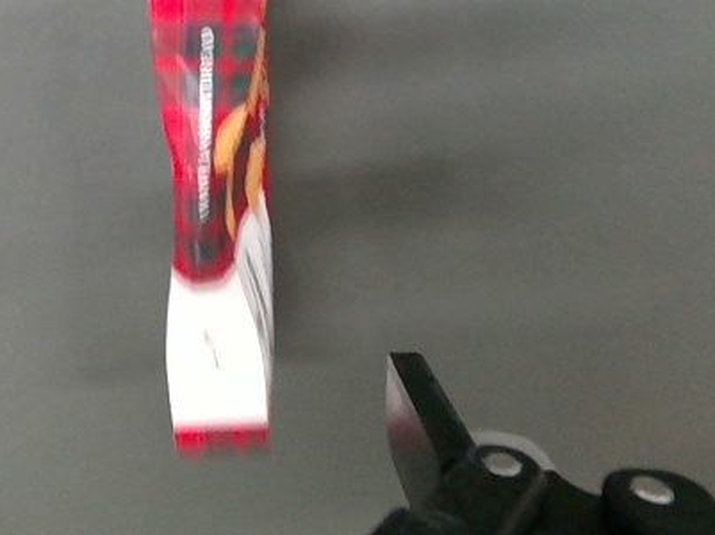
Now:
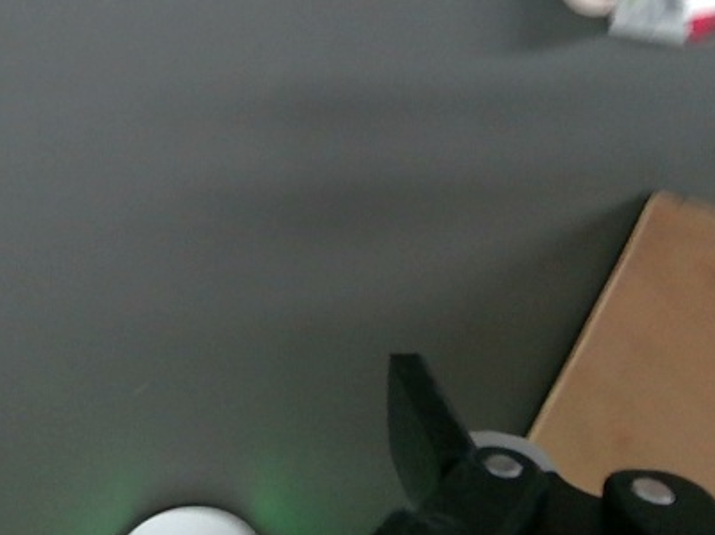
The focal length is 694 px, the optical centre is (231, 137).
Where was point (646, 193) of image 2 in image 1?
out of view
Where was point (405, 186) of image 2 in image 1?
[640, 362]
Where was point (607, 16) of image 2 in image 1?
out of view
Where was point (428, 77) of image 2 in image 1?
[675, 205]
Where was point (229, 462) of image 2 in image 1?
out of view
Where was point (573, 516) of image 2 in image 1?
on the gripper
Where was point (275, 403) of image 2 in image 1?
out of view
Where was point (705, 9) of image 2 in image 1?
out of view
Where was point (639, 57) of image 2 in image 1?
out of view
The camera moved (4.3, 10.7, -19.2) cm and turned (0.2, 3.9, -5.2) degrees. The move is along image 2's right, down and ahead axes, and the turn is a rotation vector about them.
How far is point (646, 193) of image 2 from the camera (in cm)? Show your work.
Match in image 1: out of view, so can't triangulate
Depth: about 60.7 cm
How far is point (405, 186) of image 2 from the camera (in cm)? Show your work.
Match in image 1: (640, 362)
Lens distortion: small
With the camera's turn undone = (640, 362) rotated by (-0.2, -3.9, 5.2) degrees = (558, 389)
Parallax in y = 389 - 186 = 203 px
Pixels from centre = 389 - 137 = 252 px
Depth = (focal length * move down - pixels from centre * move ahead) / parallax = (694 * 10.7 - 252 * (-19.2)) / 203 = (7425.8 - (-4838.4)) / 203 = 12264.2 / 203 = 60.4 cm
